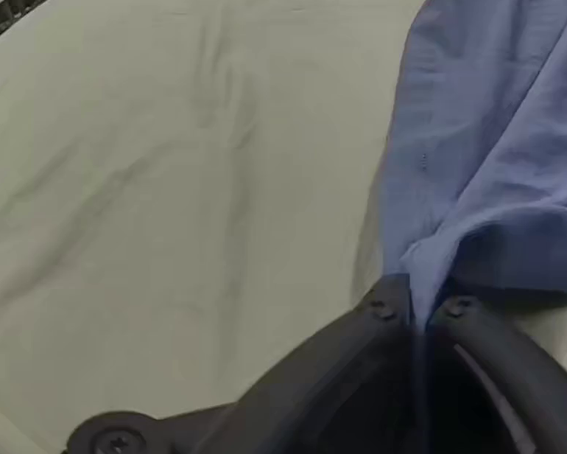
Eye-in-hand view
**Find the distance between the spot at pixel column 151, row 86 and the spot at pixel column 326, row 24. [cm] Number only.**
14.9

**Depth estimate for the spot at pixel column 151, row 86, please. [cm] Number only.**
31.4

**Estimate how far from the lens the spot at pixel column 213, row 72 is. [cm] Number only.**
30.1

